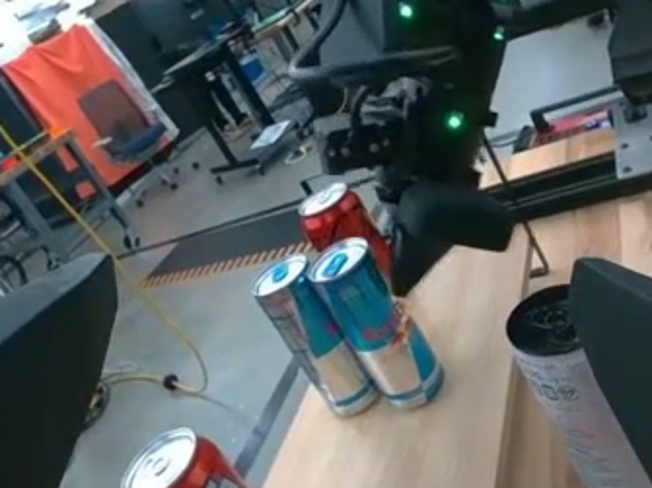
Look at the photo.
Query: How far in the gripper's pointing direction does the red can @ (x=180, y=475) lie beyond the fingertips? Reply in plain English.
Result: Along the tool axis, the red can @ (x=180, y=475) sits beyond the tool tip by 0.189 metres.
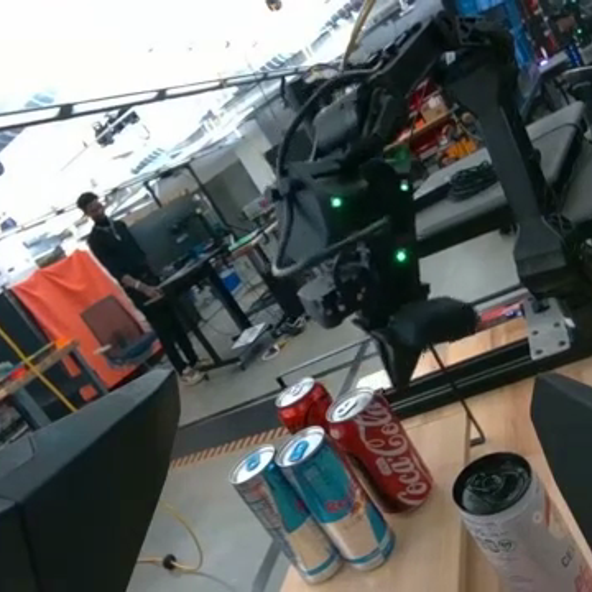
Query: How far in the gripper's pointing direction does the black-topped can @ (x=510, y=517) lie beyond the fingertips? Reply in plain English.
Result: Along the tool axis, the black-topped can @ (x=510, y=517) sits beyond the tool tip by 0.163 metres.
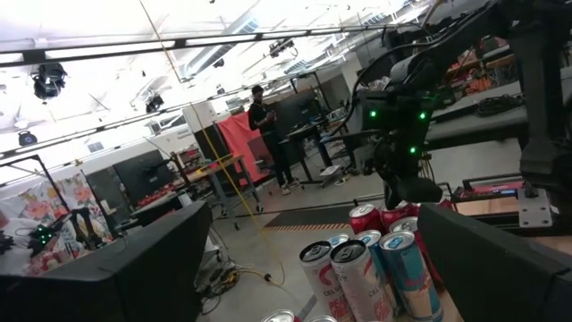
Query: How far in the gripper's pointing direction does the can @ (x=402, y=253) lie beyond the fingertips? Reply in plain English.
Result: Along the tool axis, the can @ (x=402, y=253) sits beyond the tool tip by 0.243 metres.
